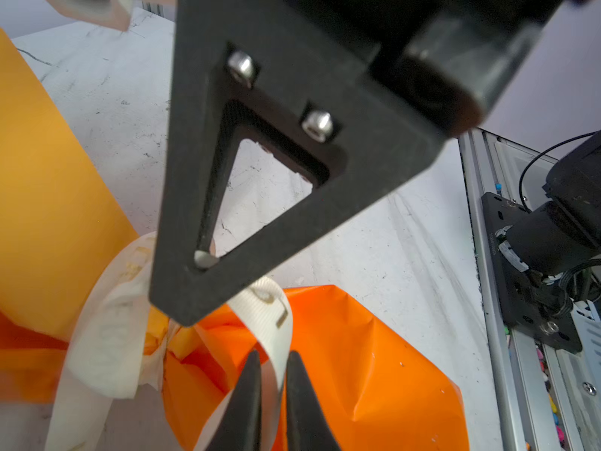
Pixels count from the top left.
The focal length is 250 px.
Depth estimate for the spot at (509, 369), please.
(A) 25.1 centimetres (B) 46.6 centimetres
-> A
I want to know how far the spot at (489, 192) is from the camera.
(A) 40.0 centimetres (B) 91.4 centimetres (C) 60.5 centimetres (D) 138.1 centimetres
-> A
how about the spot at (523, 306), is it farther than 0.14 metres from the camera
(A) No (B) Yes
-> B
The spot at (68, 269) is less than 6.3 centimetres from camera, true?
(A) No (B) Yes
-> A
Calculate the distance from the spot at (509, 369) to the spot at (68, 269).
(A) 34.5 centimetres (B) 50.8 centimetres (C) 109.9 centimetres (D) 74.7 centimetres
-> A
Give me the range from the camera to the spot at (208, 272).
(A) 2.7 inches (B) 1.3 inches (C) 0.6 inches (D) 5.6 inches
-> A
